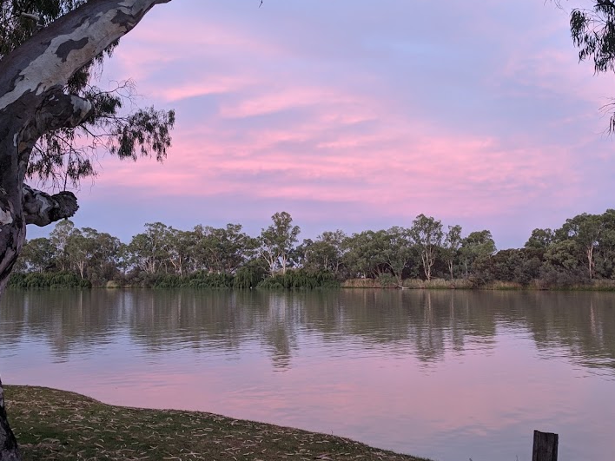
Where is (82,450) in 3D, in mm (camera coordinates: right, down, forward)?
(-1561, 1531, 4332)

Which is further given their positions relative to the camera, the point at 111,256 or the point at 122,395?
the point at 111,256

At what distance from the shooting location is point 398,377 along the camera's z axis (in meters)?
10.7

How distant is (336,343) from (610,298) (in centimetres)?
2249

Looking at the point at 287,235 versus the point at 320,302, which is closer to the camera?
the point at 320,302

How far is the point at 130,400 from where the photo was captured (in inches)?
358

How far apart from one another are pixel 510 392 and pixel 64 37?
8.43 metres

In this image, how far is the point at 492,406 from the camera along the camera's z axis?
28.7ft

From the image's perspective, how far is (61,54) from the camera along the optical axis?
393cm

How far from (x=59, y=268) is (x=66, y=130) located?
65.6 m

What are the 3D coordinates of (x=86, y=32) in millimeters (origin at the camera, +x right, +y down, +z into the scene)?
(-1479, -1329, 4071)

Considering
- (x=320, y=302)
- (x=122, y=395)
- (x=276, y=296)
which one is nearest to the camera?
(x=122, y=395)

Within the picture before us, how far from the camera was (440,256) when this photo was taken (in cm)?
5428

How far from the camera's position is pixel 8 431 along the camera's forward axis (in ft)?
11.1

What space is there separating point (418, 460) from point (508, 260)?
1672 inches

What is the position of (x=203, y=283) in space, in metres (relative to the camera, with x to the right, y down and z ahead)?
(-9.61, 4.92, 56.82)

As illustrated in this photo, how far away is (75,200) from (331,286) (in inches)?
1941

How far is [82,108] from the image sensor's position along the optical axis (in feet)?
13.3

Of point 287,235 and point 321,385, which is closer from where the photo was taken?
point 321,385

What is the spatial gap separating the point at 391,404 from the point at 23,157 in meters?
6.51

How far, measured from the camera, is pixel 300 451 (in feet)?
15.4

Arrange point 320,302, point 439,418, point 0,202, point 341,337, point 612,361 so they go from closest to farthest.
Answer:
point 0,202
point 439,418
point 612,361
point 341,337
point 320,302

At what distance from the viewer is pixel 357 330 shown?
18340mm
